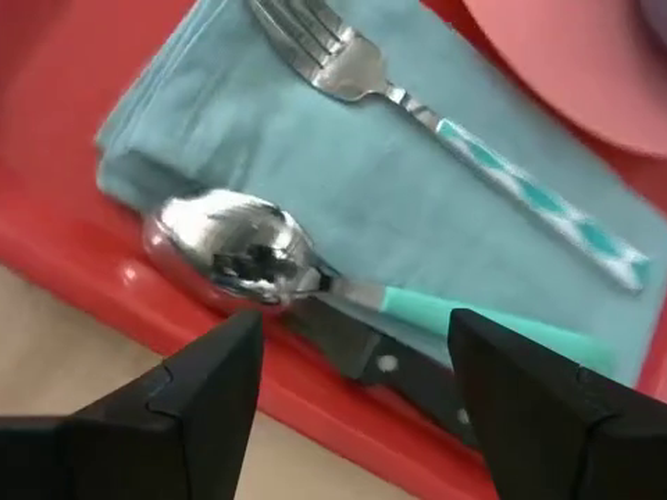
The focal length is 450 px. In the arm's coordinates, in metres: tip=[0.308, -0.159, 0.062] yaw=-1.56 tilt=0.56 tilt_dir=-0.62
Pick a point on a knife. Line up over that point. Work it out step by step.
Knife: pixel (360, 347)
Going straight down, the gripper lands at: (295, 321)
Error right in the image ≈ 0.024 m
Error up in the image ≈ -0.010 m
Image right, in the arm's axes = (cos(yaw), sin(yaw)) = (cos(-1.56), sin(-1.56)) = (0.011, -1.000)
Image up, in the arm's axes = (-sin(yaw), cos(yaw)) = (1.000, 0.011)
Move = error right * image right + error up * image up = 0.024 * (0.011, -1.000) + (-0.010) * (1.000, 0.011) = (-0.010, -0.024) m
New position = tip + move = (0.308, -0.159) + (-0.010, -0.024) = (0.298, -0.183) m
Length of the move = sqrt((-0.010)^2 + (-0.024)^2) = 0.026 m
Lined up already (within 0.02 m)? 0.026 >= 0.02, so no
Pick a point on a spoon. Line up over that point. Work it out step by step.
Spoon: pixel (238, 254)
Going straight down, the gripper lands at: (295, 321)
Error right in the image ≈ -0.022 m
Error up in the image ≈ 0.023 m
Image right, in the arm's axes = (cos(yaw), sin(yaw)) = (cos(-1.56), sin(-1.56)) = (0.011, -1.000)
Image up, in the arm's axes = (-sin(yaw), cos(yaw)) = (1.000, 0.011)
Move = error right * image right + error up * image up = -0.022 * (0.011, -1.000) + 0.023 * (1.000, 0.011) = (0.023, 0.022) m
New position = tip + move = (0.308, -0.159) + (0.023, 0.022) = (0.331, -0.137) m
Length of the move = sqrt(0.023^2 + 0.022^2) = 0.032 m
Lined up already (within 0.02 m)? 0.032 >= 0.02, so no
